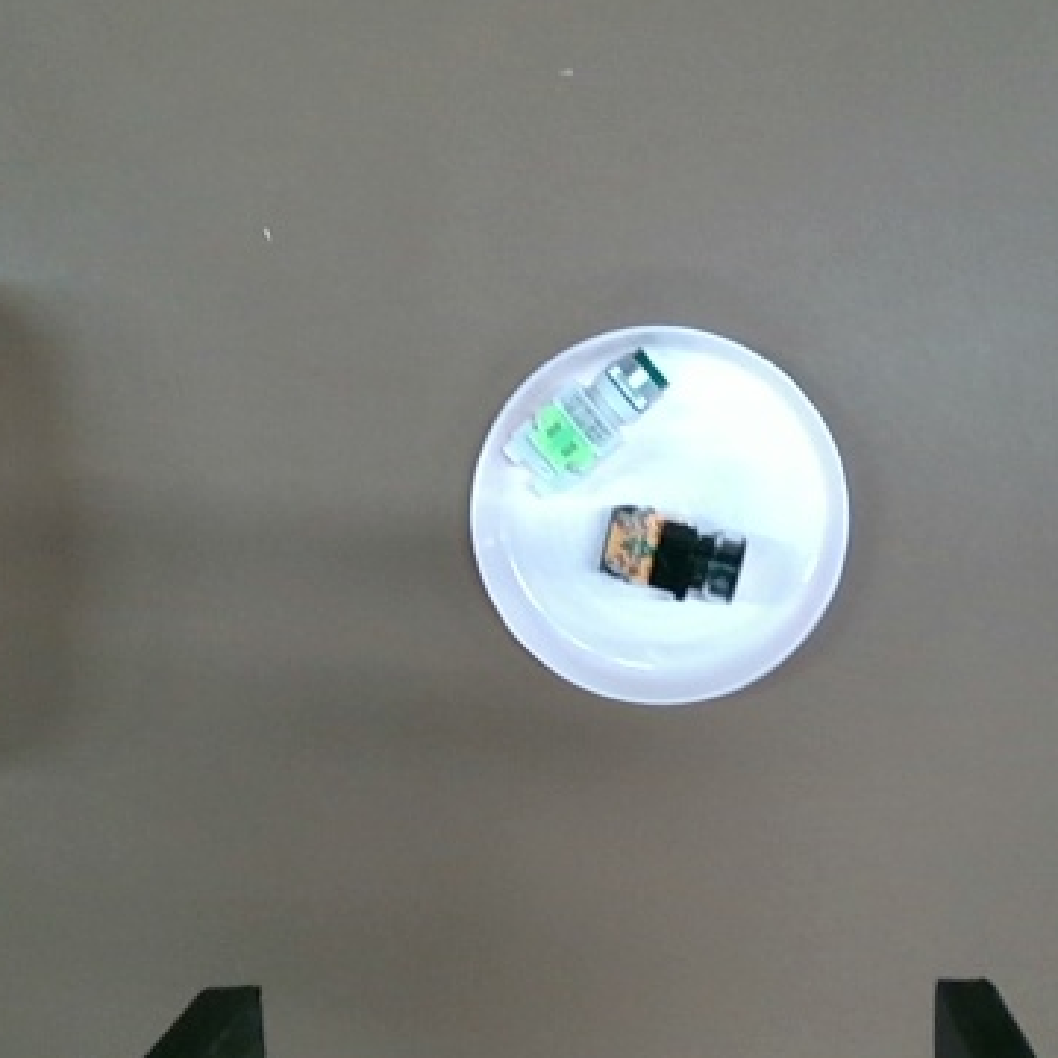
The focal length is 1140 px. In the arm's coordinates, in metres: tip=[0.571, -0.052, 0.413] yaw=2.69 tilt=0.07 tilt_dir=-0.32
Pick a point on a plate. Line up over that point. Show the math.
Plate: pixel (736, 454)
Where the gripper would land: (704, 604)
Error right in the image ≈ 0.017 m
Error up in the image ≈ 0.076 m
Image right, in the arm's axes = (cos(yaw), sin(yaw)) = (cos(2.69), sin(2.69)) = (-0.900, 0.436)
Image up, in the arm's axes = (-sin(yaw), cos(yaw)) = (-0.436, -0.900)
Move = error right · image right + error up · image up = 0.017 · (-0.900, 0.436) + 0.076 · (-0.436, -0.900) = (-0.048, -0.061) m
New position = tip + move = (0.571, -0.052) + (-0.048, -0.061) = (0.523, -0.113) m
Distance to move = √((-0.048)² + (-0.061)²) = 0.078 m
Lined up already (within 0.02 m)? 0.078 ≥ 0.02, so no
